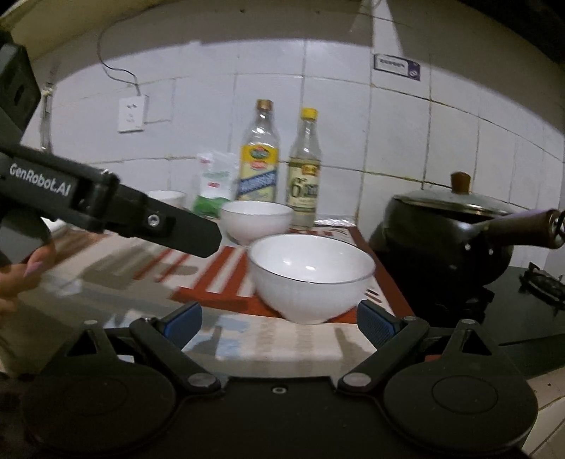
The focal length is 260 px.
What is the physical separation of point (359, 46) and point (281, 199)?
0.414 meters

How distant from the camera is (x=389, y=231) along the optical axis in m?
0.426

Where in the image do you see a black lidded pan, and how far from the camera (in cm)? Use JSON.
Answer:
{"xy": [445, 233], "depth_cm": 31.2}

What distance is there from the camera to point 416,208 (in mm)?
355

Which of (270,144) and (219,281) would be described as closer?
(219,281)

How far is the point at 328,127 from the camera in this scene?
1.725 feet

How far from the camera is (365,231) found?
59.2 centimetres

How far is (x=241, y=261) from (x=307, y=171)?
238mm

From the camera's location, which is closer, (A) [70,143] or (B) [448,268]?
(B) [448,268]

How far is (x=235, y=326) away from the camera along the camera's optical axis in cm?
22.3

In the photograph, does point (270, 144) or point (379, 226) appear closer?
point (270, 144)

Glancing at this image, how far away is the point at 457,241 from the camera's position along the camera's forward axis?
0.299 m

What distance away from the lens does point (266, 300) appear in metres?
0.225

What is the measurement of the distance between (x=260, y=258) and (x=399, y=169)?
44.3 centimetres

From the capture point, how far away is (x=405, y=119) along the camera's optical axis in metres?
0.498

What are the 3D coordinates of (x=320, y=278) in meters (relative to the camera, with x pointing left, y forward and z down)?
(-0.045, 0.281, 0.036)

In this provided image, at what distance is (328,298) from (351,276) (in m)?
0.075

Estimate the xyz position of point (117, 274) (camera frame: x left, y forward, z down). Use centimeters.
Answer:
(20.3, 28.6, 3.8)
